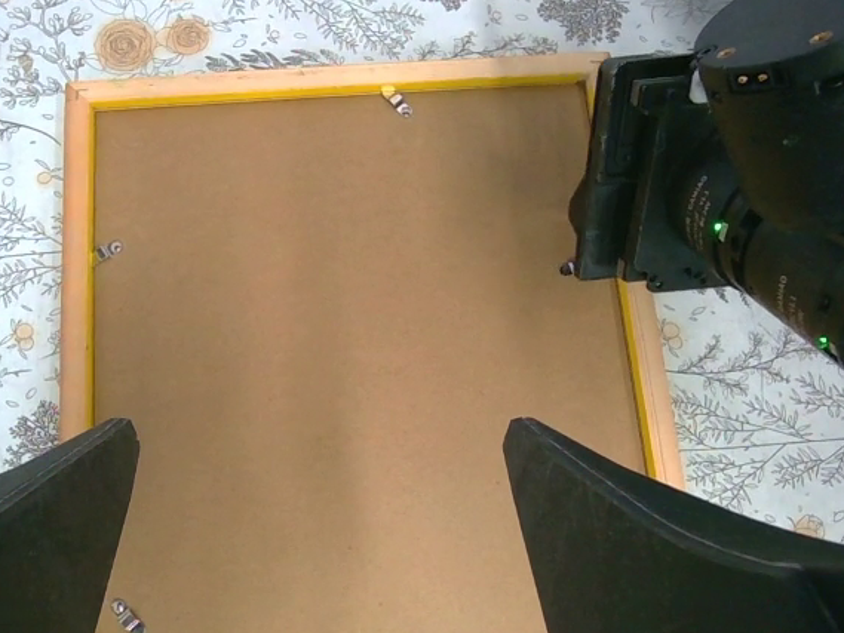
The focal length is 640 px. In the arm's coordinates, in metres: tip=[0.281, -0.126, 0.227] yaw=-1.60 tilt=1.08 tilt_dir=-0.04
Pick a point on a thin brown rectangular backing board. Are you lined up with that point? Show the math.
Thin brown rectangular backing board: at (341, 316)
Spot straight below the gripper: (320, 458)
Error right in the image ≈ 0.012 m
Error up in the image ≈ 0.082 m
Image right, in the arm's axes = (cos(yaw), sin(yaw)) = (cos(-1.60), sin(-1.60)) = (-0.029, -1.000)
Image up, in the arm's axes = (-sin(yaw), cos(yaw)) = (1.000, -0.029)
Move = error right × image right + error up × image up = 0.012 × (-0.029, -1.000) + 0.082 × (1.000, -0.029) = (0.082, -0.014) m
Goal = tip + move = (0.281, -0.126) + (0.082, -0.014) = (0.363, -0.140) m
Distance to move = √(0.082² + (-0.014)²) = 0.083 m
Lined up (within 0.02 m)? 0.083 ≥ 0.02, so no
